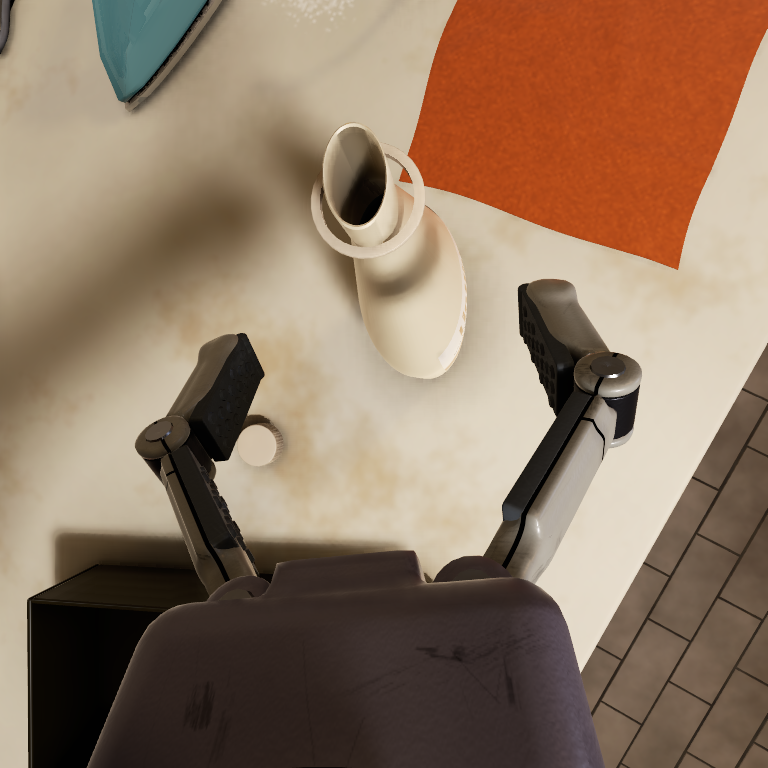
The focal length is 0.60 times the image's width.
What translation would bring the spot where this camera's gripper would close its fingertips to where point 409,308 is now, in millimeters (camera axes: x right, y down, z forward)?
(11, -20, 60)

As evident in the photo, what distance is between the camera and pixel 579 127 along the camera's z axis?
359mm

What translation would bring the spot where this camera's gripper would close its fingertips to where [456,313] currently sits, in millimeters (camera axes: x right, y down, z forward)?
(38, -26, 115)

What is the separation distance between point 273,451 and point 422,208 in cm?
28.3

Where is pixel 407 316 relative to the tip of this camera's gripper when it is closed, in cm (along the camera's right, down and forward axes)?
(1.0, -1.7, 6.6)

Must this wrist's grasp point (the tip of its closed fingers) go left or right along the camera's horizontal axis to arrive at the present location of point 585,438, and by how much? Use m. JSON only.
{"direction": "right", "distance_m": 0.035}

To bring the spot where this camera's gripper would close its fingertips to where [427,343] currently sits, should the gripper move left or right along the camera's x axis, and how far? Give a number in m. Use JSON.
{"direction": "right", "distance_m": 0.022}

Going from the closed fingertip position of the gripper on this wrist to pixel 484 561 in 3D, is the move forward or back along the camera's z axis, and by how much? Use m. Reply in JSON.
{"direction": "back", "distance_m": 0.063}

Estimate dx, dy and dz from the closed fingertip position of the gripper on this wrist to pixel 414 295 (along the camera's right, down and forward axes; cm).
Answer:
(1.3, -2.4, 5.4)

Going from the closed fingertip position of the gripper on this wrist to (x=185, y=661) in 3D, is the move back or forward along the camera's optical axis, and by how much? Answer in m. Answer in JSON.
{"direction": "back", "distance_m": 0.073}

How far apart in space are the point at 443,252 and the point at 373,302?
1.77 inches

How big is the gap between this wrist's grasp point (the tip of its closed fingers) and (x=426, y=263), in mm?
66

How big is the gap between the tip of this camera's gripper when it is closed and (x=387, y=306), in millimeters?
59

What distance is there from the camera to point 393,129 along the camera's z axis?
381mm

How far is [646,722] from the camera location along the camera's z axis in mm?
1144

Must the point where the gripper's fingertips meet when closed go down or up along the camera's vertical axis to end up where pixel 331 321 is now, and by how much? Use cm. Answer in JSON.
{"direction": "up", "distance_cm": 4.1}

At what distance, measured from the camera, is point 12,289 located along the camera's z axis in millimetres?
436

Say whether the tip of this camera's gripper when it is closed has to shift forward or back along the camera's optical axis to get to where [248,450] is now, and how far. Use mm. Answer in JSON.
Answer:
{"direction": "forward", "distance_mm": 254}

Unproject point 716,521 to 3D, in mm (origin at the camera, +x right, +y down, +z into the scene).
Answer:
(782, 323, 1120)

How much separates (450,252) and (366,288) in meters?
0.066
